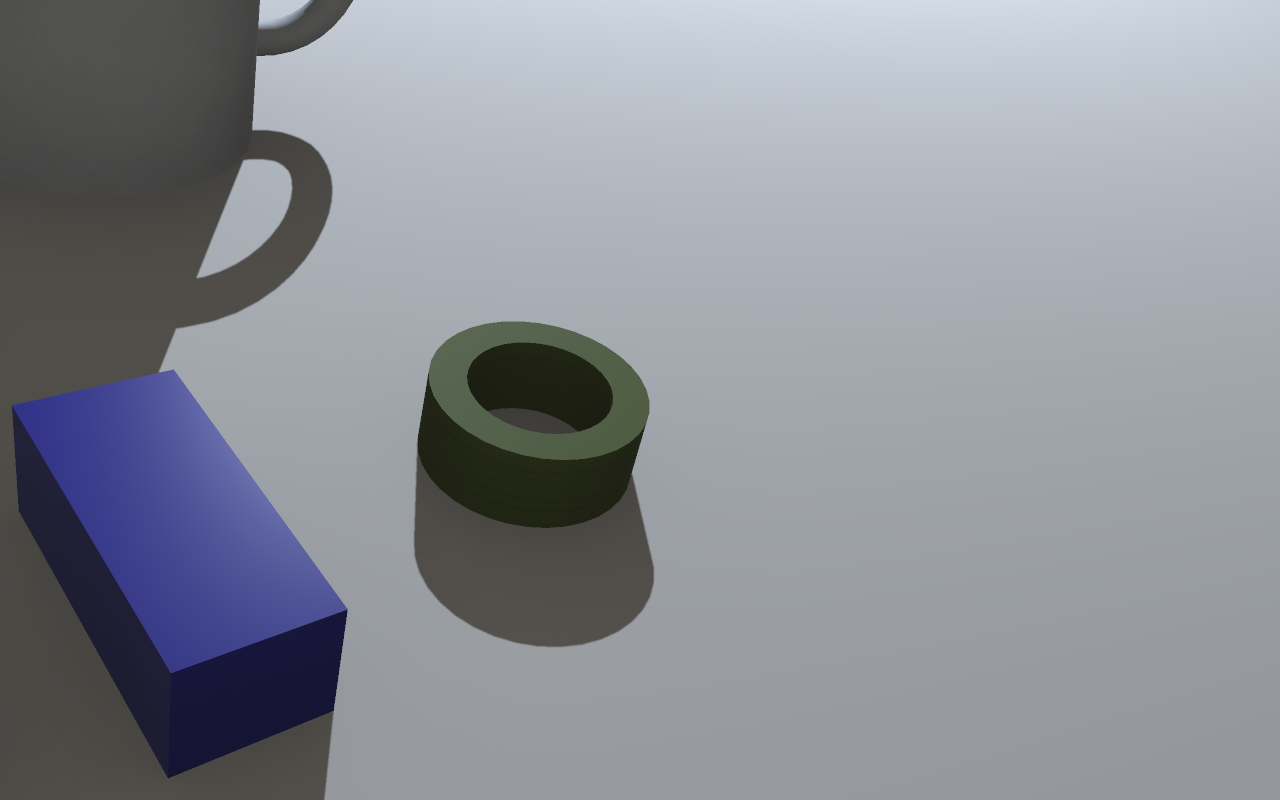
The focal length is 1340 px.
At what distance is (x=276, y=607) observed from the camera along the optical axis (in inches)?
8.49

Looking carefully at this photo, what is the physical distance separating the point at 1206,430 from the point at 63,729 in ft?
0.987

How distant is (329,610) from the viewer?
21.8 centimetres

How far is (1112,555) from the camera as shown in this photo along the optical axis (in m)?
0.320

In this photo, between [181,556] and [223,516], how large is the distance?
1.2 cm

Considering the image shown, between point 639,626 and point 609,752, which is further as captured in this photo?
point 639,626

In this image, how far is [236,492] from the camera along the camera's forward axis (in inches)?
9.22

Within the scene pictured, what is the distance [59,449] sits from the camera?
233 millimetres

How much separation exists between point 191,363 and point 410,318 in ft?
0.182

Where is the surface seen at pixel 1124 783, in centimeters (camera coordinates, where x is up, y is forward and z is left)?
(-7.5, 26.2, -9.5)

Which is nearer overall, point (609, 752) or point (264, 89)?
point (609, 752)

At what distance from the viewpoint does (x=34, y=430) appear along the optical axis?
0.235 metres

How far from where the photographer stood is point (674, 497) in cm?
30.0

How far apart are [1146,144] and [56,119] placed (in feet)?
1.346

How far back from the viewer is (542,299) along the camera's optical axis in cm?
35.2

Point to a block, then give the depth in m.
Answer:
(177, 568), 0.217 m

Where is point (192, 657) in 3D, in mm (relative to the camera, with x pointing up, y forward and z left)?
(-39, 204, 68)

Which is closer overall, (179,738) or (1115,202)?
(179,738)
